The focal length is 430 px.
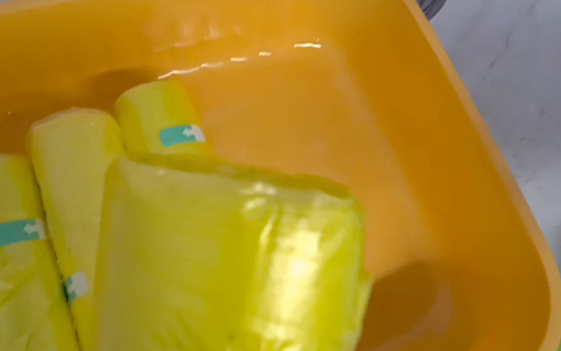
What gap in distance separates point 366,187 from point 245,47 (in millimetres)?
122

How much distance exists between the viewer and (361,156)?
31.2 cm

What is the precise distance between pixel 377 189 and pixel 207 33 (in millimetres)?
150

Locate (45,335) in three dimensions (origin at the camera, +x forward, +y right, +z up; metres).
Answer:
(0.176, -0.103, -0.066)

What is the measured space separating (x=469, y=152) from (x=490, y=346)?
99 mm

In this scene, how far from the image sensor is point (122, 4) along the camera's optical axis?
0.750ft

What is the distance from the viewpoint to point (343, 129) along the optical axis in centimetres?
31.5

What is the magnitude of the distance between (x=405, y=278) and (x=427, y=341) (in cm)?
3.7

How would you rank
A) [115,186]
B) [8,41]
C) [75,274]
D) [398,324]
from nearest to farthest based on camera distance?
1. [115,186]
2. [75,274]
3. [8,41]
4. [398,324]

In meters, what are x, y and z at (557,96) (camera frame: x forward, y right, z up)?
(0.392, 0.222, 0.060)

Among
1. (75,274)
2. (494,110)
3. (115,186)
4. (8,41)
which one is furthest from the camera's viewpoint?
(494,110)

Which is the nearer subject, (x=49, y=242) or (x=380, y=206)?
(x=49, y=242)

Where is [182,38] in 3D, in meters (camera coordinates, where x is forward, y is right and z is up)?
(0.270, -0.064, 0.082)

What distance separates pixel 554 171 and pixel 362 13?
19.2 centimetres

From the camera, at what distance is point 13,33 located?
210mm

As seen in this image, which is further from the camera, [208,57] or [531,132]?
[531,132]

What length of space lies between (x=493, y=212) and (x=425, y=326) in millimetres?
77

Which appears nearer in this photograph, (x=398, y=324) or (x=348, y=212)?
(x=348, y=212)

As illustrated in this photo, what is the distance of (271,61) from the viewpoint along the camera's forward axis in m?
0.314

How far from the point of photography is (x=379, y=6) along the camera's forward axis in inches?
11.29

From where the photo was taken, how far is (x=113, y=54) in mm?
254

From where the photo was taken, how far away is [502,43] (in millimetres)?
395

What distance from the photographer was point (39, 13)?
0.208m
